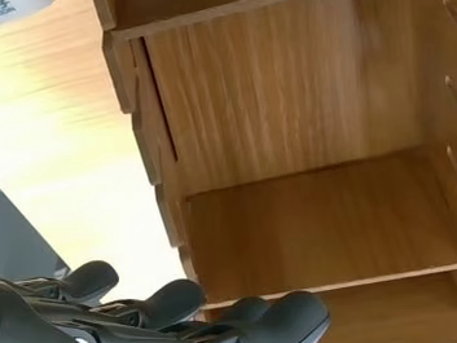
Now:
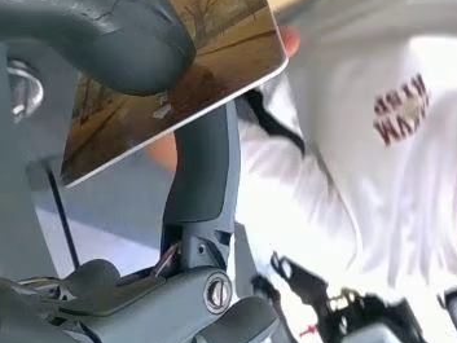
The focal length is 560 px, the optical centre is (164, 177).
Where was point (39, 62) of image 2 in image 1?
hidden
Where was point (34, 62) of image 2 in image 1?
hidden
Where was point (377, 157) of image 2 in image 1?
out of view
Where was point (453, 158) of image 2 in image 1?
out of view
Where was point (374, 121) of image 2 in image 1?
out of view
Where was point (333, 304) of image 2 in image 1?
out of view
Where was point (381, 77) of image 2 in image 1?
out of view
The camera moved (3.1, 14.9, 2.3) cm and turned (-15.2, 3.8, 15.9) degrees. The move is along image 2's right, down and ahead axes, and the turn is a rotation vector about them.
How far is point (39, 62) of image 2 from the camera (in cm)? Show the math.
Match in image 1: hidden, so can't triangulate
Estimated depth ≈ 166.9 cm
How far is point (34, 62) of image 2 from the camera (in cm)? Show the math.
Match in image 1: hidden, so can't triangulate
Estimated depth ≈ 165.8 cm
